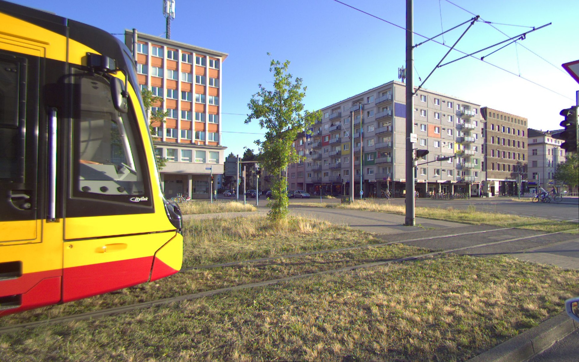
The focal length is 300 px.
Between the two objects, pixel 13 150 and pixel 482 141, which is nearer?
pixel 13 150

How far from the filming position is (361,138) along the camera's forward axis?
62673 millimetres

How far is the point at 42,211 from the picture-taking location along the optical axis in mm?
2996

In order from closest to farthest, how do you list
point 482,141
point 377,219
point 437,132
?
point 377,219, point 437,132, point 482,141

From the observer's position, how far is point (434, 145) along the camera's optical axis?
2413 inches

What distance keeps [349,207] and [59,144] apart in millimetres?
15539

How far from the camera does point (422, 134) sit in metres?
59.4

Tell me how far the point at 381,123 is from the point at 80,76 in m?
59.5

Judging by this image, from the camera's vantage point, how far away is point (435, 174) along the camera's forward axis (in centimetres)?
6143

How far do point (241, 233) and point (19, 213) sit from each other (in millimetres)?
6469

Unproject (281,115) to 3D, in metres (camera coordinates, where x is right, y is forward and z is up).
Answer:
(-0.35, 9.82, 2.14)

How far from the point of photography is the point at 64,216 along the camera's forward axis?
312cm

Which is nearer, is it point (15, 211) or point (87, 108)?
point (15, 211)

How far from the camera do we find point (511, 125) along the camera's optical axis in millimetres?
75932

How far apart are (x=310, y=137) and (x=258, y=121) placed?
6935cm

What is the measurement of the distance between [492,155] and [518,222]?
7218 centimetres

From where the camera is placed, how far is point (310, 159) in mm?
78375

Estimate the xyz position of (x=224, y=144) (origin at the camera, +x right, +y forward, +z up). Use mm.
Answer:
(-10847, 47733, 5968)

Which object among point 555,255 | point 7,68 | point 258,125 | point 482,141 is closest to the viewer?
point 7,68

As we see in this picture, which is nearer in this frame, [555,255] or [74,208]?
[74,208]

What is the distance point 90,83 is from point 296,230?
734 cm

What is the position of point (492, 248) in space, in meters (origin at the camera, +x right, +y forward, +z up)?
(4.87, 7.21, -1.52)

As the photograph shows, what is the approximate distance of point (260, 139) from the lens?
1012 centimetres
